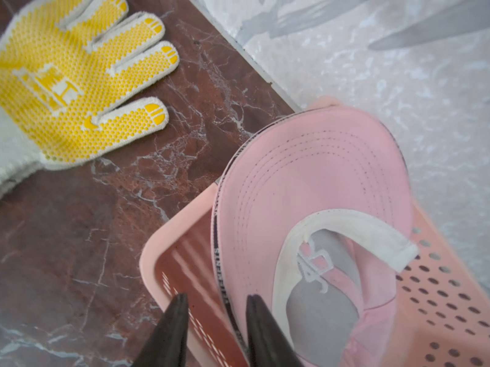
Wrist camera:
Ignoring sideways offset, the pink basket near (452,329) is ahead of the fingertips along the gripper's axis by 0.072 meters.
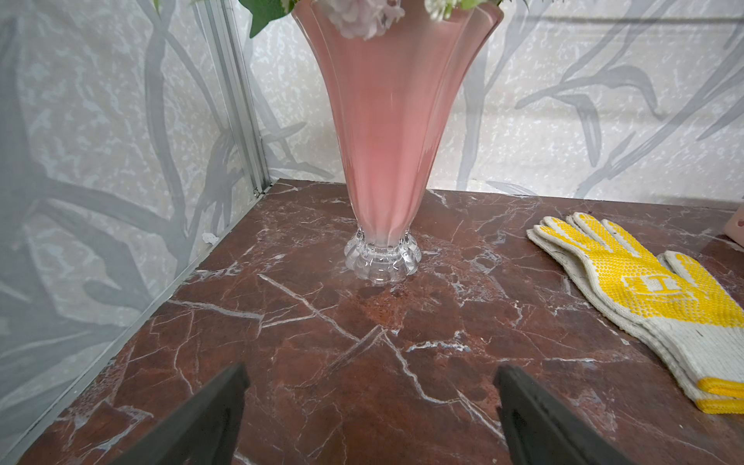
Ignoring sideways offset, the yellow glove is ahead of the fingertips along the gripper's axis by 0.141 meters.
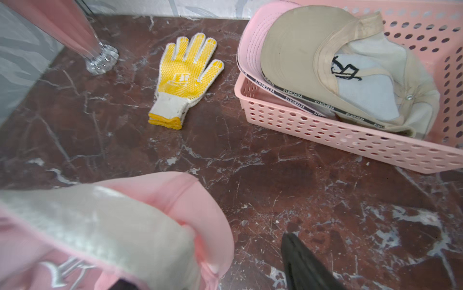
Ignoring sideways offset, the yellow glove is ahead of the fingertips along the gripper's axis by 0.314 meters.
